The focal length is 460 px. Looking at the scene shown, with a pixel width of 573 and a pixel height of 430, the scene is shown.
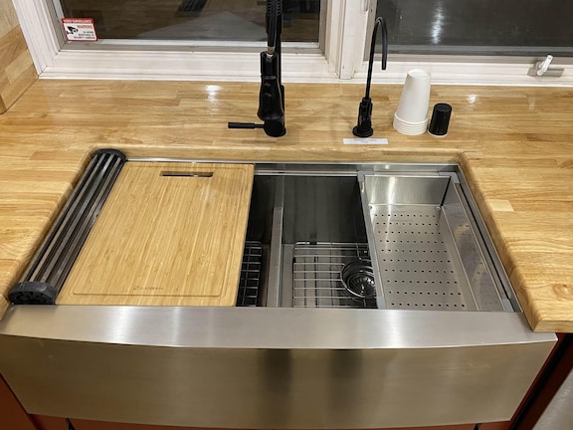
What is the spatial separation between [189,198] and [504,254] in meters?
0.69

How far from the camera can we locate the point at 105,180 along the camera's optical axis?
111 cm

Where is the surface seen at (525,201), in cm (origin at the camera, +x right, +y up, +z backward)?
(53, 3, -101)

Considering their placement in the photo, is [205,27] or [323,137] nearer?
[323,137]

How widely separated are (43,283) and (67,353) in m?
0.13

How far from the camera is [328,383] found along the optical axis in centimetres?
83

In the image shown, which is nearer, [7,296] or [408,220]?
[7,296]

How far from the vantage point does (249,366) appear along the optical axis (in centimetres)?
80

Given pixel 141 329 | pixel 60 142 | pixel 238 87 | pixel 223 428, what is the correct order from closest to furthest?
pixel 141 329 < pixel 223 428 < pixel 60 142 < pixel 238 87

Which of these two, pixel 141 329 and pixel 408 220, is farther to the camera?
pixel 408 220

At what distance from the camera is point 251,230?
4.29 feet

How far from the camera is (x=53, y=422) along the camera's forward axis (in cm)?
101

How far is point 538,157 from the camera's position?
1.15 meters

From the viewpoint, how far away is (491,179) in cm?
107

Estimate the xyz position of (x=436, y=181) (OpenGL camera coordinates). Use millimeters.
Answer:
(400, 89, -1223)

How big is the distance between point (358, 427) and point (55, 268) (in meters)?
0.67

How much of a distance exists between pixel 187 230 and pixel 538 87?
123 cm

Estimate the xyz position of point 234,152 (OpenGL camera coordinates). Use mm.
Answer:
(-133, 158, -1178)

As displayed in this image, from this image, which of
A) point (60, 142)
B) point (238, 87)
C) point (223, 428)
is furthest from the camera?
point (238, 87)

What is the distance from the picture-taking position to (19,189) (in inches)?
40.7

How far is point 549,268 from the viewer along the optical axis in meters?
0.85

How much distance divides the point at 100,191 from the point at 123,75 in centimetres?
60

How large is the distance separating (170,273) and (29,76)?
97 centimetres
